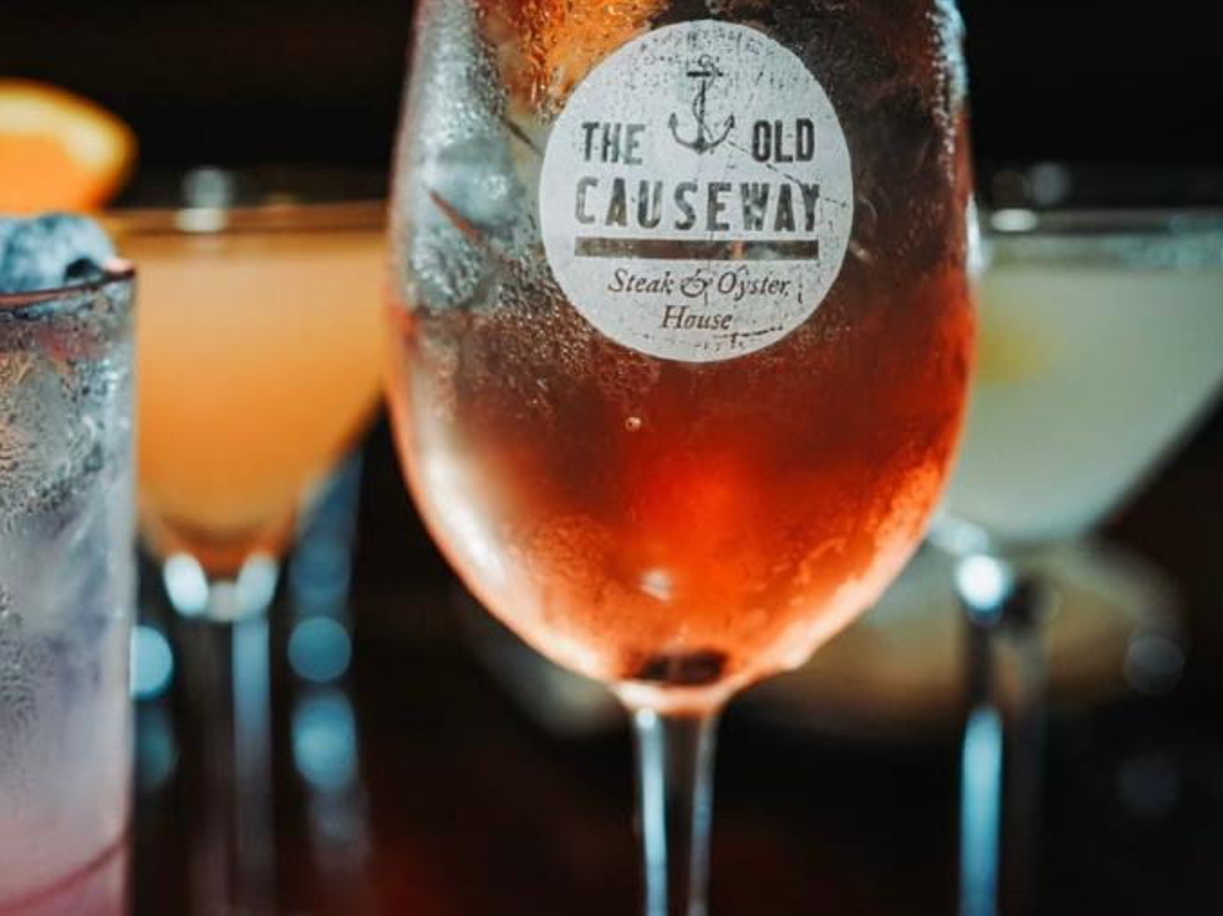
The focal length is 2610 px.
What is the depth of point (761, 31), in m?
0.36
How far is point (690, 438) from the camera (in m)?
0.37
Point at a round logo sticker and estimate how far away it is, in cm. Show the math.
Location: (698, 194)
Opposite edges: (676, 356), (719, 24)
Size in the image = √((719 − 676)² + (356 − 24)²) = 335 px
Real size ≈ 4.7 cm
Distance from the camera = focal length × real size / size in the image = 2610 × 4.7 / 335 = 36.6 cm
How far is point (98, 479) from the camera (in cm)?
39.4
